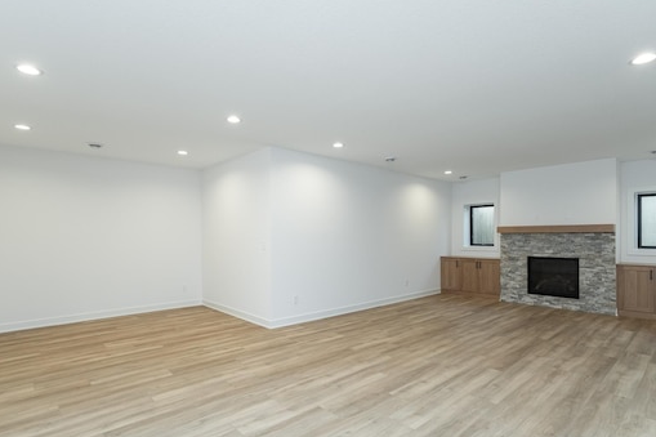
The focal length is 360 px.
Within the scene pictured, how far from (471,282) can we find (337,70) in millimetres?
6558

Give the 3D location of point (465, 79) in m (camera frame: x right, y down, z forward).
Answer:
(1.14, -1.14, 3.08)

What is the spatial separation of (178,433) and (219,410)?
38 centimetres

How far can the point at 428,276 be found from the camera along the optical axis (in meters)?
8.12

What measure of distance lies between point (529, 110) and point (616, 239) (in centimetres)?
396

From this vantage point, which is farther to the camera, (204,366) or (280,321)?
(280,321)

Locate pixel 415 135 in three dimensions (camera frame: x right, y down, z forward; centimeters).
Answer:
(114, -106, 481)

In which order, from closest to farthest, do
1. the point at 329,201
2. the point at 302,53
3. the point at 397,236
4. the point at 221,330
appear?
the point at 302,53 < the point at 221,330 < the point at 329,201 < the point at 397,236

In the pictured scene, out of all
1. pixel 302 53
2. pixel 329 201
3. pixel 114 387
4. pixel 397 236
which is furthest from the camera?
pixel 397 236

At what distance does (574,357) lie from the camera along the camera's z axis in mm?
3917

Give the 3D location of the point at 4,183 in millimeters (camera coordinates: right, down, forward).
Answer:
(-4617, -483, 5202)

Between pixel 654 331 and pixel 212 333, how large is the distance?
6.18 metres

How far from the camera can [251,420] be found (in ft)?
8.41

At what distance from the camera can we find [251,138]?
492 cm

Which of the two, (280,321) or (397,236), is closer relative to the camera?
(280,321)

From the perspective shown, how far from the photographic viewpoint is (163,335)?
485 centimetres

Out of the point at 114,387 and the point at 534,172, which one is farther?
the point at 534,172

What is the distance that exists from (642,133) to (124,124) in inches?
252

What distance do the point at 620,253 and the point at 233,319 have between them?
682cm

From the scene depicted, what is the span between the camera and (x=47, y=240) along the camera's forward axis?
5469 mm

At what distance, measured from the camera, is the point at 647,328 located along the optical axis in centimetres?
520

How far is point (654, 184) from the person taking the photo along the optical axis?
6260mm

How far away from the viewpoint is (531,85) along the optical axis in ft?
10.6
